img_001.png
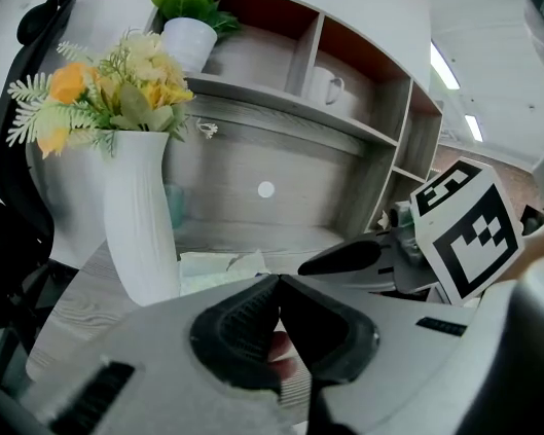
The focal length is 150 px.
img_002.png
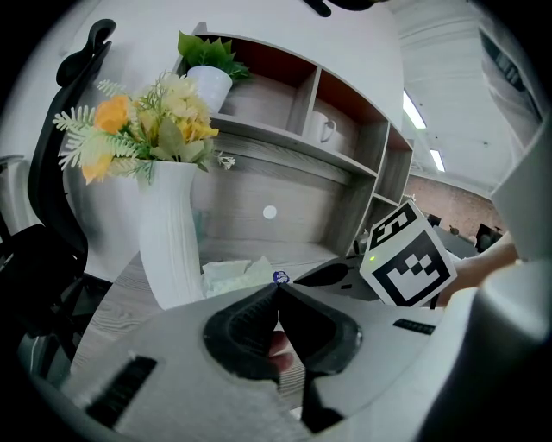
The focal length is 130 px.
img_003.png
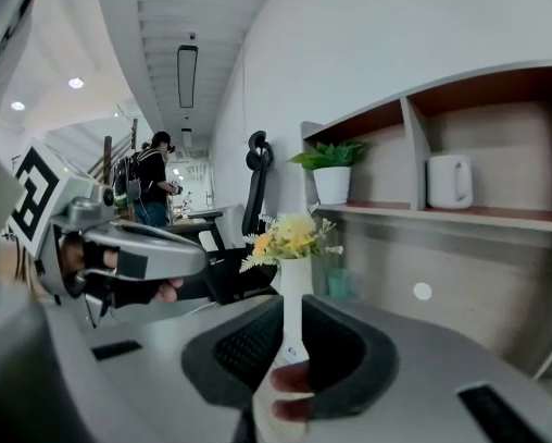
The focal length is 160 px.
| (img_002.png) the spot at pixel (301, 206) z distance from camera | 18.8 inches |
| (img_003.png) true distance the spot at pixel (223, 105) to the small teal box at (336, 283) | 110.3 inches |
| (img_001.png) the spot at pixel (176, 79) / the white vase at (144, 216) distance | 5.8 inches |
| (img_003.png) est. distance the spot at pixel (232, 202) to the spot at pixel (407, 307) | 83.4 inches |
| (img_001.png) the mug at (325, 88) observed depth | 9.8 inches |
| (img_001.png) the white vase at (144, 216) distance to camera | 5.4 inches |
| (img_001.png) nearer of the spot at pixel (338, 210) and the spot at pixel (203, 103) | the spot at pixel (203, 103) |
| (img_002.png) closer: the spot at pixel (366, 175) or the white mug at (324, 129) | the white mug at (324, 129) |
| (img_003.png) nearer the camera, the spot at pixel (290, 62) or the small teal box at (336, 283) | the small teal box at (336, 283) |
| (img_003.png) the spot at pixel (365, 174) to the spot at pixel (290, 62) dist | 28.4 inches |
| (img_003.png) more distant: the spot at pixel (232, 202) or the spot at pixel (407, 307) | the spot at pixel (232, 202) |
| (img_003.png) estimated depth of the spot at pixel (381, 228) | 16.0 inches |
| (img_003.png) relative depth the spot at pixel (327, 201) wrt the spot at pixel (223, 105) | -68.6 inches |
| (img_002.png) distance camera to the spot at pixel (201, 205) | 14.8 inches |
